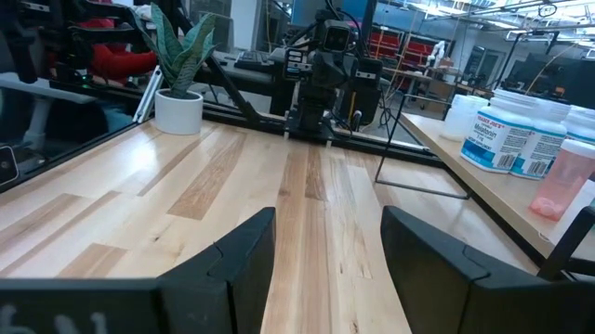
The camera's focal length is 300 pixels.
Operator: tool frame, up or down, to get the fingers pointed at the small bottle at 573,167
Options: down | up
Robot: down
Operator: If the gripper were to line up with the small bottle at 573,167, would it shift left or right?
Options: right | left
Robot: right
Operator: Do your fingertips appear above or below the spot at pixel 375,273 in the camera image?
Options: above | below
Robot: above
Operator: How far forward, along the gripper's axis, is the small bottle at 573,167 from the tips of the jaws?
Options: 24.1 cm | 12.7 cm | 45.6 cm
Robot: 12.7 cm
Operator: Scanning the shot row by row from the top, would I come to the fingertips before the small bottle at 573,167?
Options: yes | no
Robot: no
